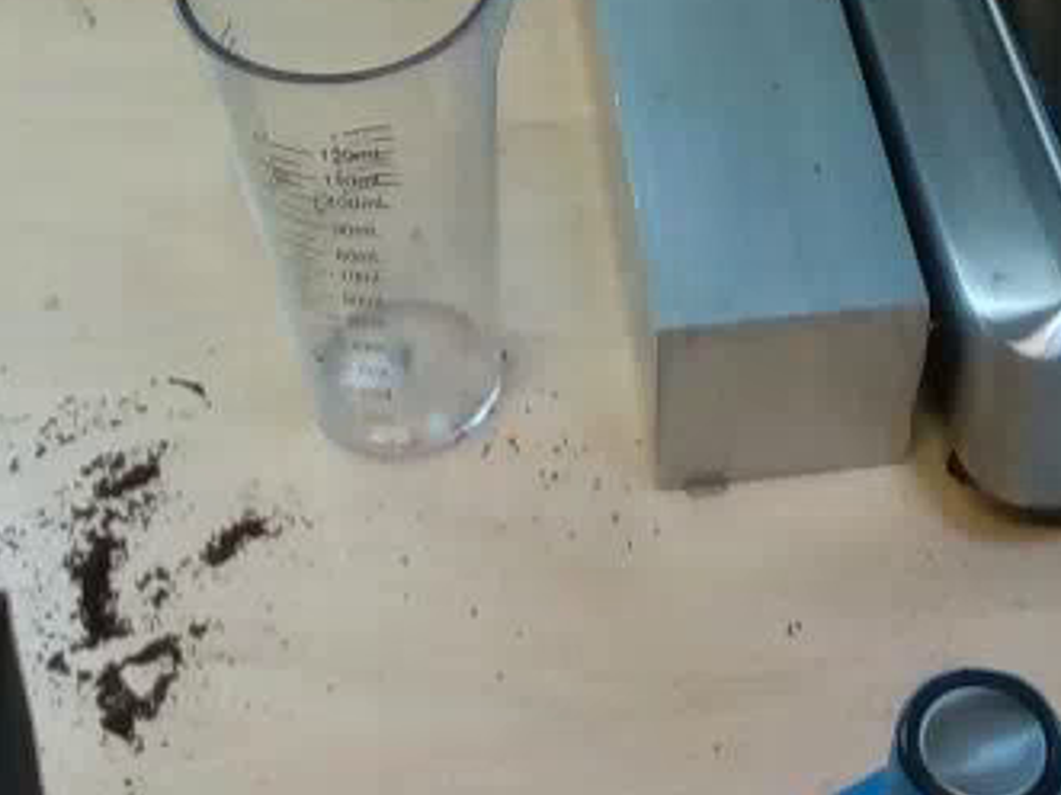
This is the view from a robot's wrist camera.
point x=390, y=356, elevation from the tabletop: 0.034 m
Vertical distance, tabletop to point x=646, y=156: 0.050 m
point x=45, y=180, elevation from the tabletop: 0.000 m
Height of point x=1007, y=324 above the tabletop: 0.053 m
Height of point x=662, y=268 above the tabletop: 0.051 m
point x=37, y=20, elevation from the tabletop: 0.000 m
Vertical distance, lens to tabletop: 0.326 m
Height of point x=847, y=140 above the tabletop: 0.051 m
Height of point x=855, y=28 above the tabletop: 0.044 m
